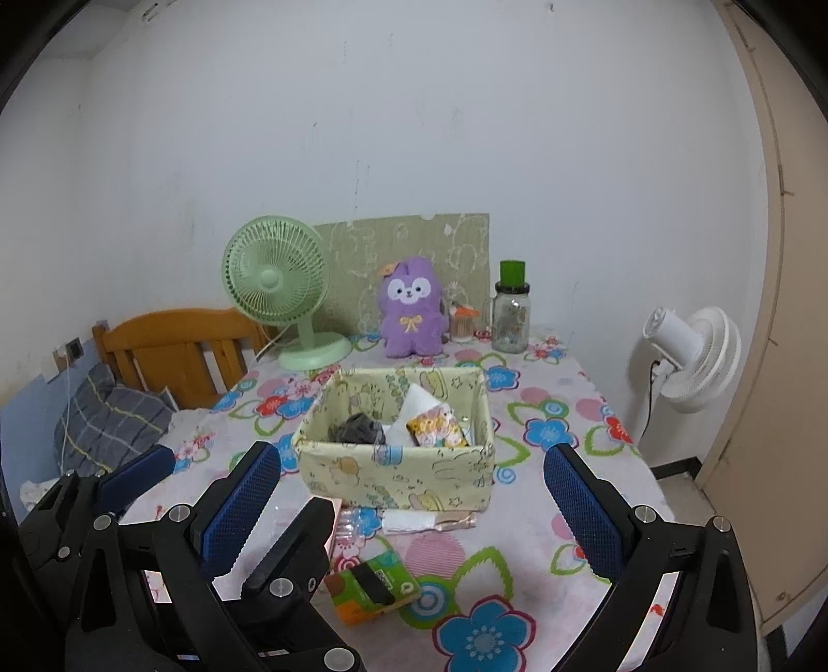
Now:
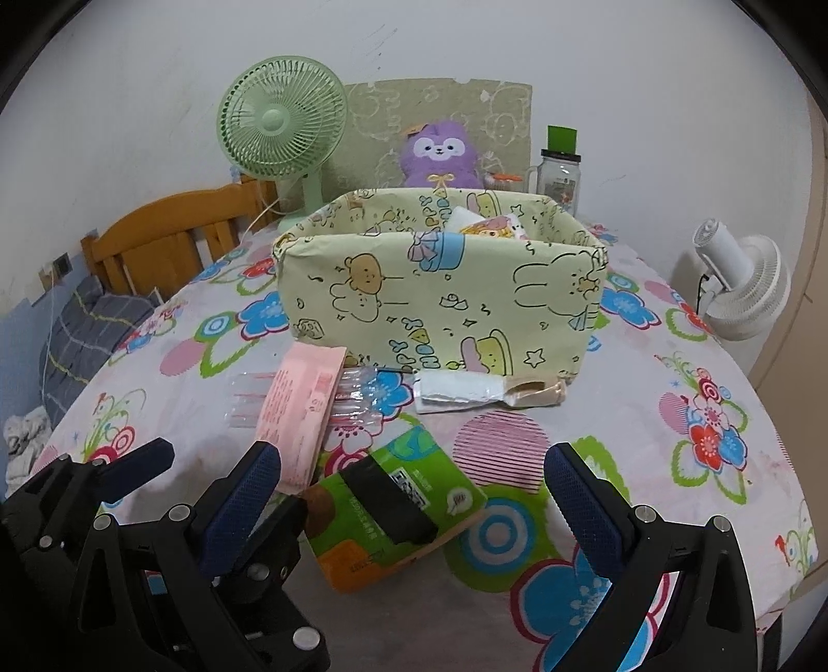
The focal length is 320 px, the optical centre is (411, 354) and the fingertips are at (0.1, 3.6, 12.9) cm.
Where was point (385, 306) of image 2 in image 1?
[362, 479]
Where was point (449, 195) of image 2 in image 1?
[407, 374]
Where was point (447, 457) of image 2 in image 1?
[402, 565]
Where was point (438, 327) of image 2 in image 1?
[393, 489]
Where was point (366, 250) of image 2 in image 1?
[348, 455]
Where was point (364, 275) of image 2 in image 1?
[348, 465]
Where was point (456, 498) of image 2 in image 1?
[405, 586]
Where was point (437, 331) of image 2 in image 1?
[393, 491]
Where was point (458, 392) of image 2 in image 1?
[407, 525]
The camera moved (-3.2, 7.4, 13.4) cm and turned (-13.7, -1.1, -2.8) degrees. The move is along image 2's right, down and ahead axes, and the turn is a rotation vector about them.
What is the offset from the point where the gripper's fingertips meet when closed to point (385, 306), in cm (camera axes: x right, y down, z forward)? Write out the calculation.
In image 1: (362, 479)
Lens distortion: too large to triangulate
Depth ≈ 17.7 cm
Right of the camera = (x − centre x) × depth / focal length = (385 − 411) × 17.7 / 320 = -1.4 cm
Down from the camera = (y − centre y) × depth / focal length = (306 − 354) × 17.7 / 320 = -2.7 cm
From the fingertips = (right, down, depth) − fingertips = (-1.4, -2.7, 17.7) − (0.1, 3.6, 12.9) = (-1.5, -6.3, 4.8) cm
Between the fingers? no
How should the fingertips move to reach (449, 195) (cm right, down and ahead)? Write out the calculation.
In image 1: (407, 374)
Lens distortion: too large to triangulate
Depth ≈ 26.5 cm
Right of the camera ≈ 3.5 cm
Down from the camera ≈ -14.5 cm
From the fingertips = (right, down, depth) − fingertips = (3.5, -14.5, 26.5) − (0.1, 3.6, 12.9) = (3.4, -18.1, 13.6) cm
Between the fingers? no
